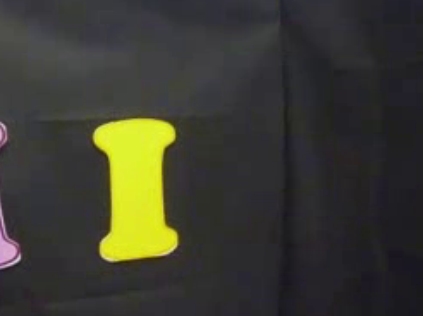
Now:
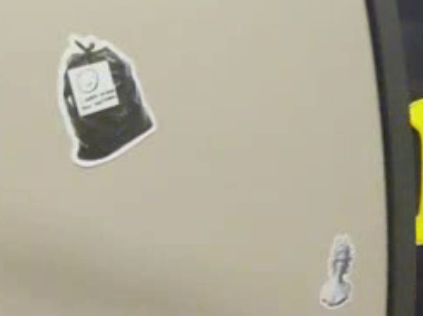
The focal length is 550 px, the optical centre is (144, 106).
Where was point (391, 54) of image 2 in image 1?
out of view
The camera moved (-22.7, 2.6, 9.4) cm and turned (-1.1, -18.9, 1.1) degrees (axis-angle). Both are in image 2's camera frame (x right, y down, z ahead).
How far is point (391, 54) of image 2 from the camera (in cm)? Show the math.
Same point in image 1: out of view, so can't triangulate
Estimated depth ≈ 34.5 cm
